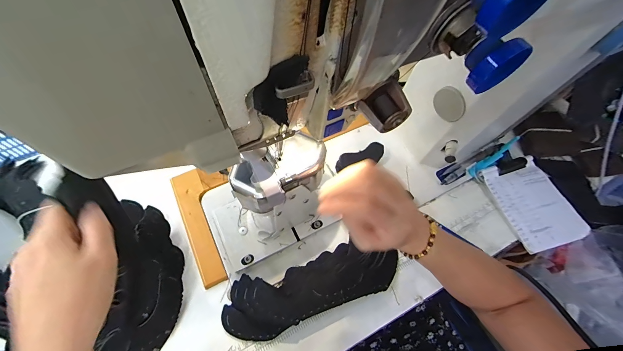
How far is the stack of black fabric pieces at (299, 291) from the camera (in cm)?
36.4
